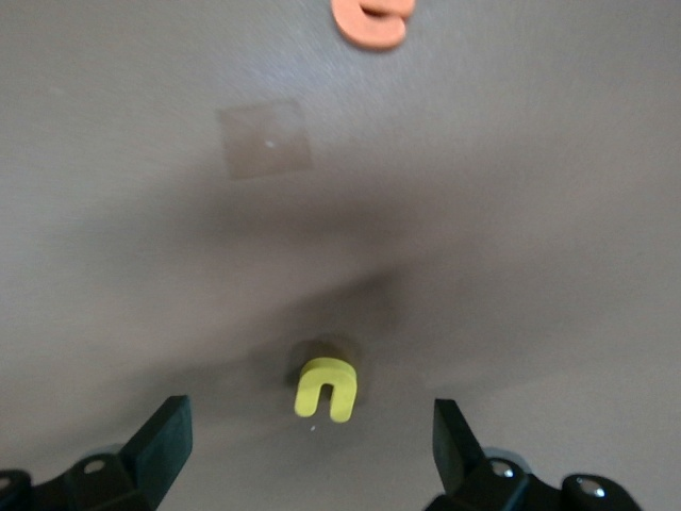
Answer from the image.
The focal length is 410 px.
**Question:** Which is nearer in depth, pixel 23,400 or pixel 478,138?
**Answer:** Pixel 478,138.

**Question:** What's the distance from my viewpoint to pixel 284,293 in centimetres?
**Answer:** 16.0 centimetres.

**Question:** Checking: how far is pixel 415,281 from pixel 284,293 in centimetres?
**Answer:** 5.1 centimetres.

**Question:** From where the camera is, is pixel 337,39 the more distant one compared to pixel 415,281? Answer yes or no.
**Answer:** No.

